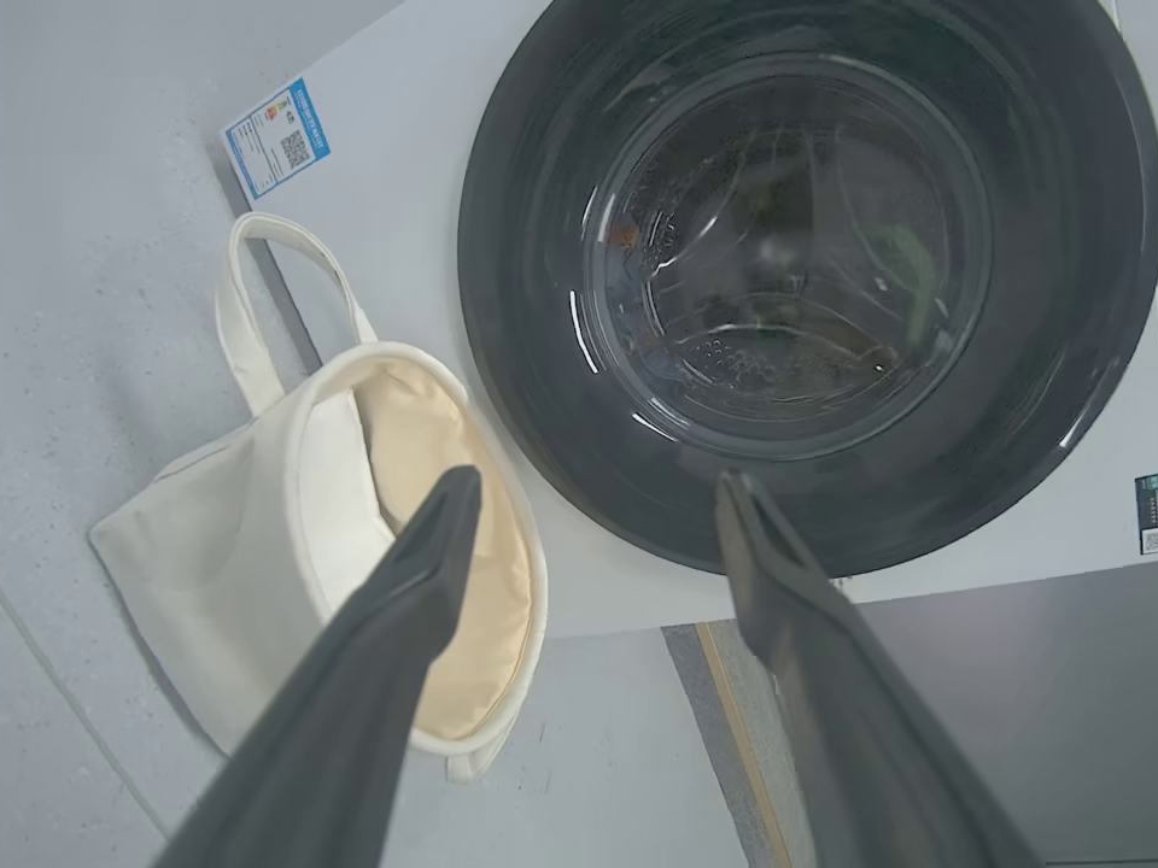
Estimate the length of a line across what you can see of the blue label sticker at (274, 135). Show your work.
Physical size ≈ 6.5 cm
Edges: (258, 109), (297, 171)
Apparent size = √((297 - 258)² + (171 - 109)²) = 73 px
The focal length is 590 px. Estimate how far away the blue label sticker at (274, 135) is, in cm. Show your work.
Depth = focal length × physical size / apparent size = 590 × 6.5 / 73 = 52.5 cm
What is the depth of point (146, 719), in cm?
42.6
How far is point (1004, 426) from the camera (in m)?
0.40
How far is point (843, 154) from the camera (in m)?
0.42
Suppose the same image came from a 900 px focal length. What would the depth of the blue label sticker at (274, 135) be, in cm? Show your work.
Depth = focal length × physical size / apparent size = 900 × 6.5 / 73 = 80.1 cm
